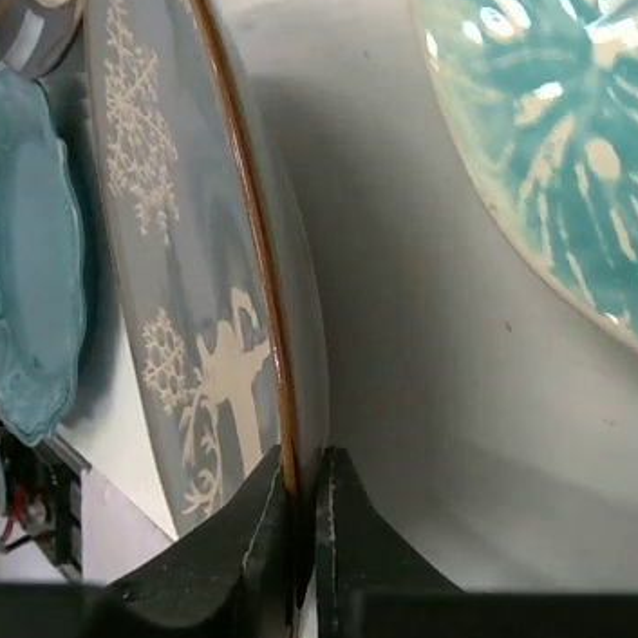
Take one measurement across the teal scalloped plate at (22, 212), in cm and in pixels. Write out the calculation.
Real span ≈ 19.0 cm
Opposite edges: (18, 76), (31, 442)
Apparent span = sqrt((31 - 18)^2 + (442 - 76)^2) = 366 px
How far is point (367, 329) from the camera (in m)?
0.203
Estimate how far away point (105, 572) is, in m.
0.395
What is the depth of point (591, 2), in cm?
12.4
